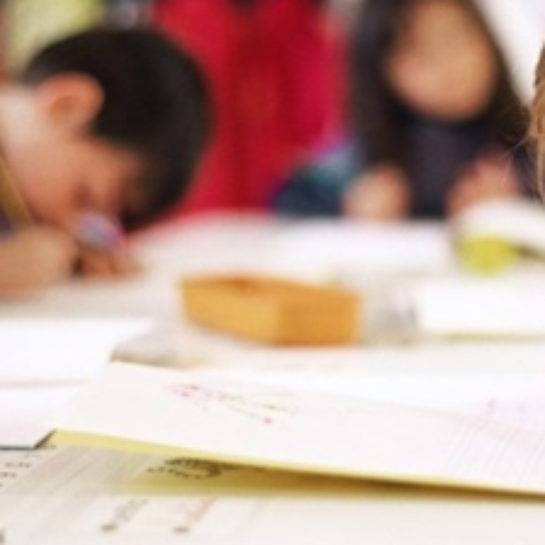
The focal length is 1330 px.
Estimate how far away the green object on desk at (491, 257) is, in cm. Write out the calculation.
Edges: (456, 254), (519, 254)
Actual size ≈ 8.0 cm
Size in pixels = 519 − 456 = 63 px
Distance = focal length × actual size / size in pixels = 1330 × 8.0 / 63 = 168.9 cm
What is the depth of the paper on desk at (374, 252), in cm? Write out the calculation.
Edges: (274, 249), (453, 253)
Actual size ≈ 25.0 cm
Size in pixels = √((453 − 274)² + (253 − 249)²) = 179 px
Distance = focal length × actual size / size in pixels = 1330 × 25.0 / 179 = 185.8 cm
